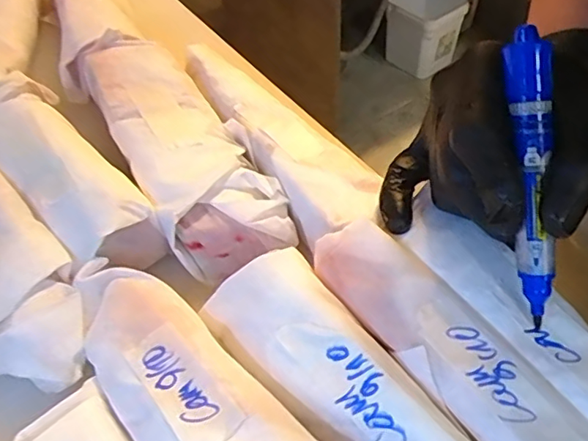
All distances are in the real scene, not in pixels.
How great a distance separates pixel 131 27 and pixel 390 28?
155.6 cm

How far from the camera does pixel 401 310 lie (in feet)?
0.789

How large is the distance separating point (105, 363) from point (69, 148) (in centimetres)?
12.5

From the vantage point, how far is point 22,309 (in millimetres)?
263

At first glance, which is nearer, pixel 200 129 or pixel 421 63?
pixel 200 129

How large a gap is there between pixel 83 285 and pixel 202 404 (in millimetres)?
91

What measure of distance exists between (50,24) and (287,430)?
1.386 feet

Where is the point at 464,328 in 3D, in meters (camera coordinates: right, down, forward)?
(0.075, 0.047, 0.234)

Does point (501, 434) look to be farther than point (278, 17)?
No

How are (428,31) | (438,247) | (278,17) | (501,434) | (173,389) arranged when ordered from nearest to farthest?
(501,434) → (173,389) → (438,247) → (278,17) → (428,31)

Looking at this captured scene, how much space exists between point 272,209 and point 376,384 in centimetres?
11.5

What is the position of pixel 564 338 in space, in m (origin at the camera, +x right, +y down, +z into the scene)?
(0.122, 0.053, 0.235)

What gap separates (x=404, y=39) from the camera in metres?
1.881

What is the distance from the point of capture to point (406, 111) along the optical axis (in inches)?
68.75

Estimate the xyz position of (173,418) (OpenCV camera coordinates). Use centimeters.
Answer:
(-4.5, 7.7, 22.2)

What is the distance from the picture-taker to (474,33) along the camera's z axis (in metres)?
1.961

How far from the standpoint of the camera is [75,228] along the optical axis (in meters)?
0.288

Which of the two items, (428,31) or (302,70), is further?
(428,31)

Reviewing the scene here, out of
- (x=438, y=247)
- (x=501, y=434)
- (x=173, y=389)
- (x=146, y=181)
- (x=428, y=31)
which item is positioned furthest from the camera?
(x=428, y=31)

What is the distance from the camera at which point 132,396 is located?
0.779 ft

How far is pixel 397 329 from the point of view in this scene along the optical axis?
0.780 feet

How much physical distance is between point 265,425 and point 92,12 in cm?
33.9

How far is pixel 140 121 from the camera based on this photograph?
337mm
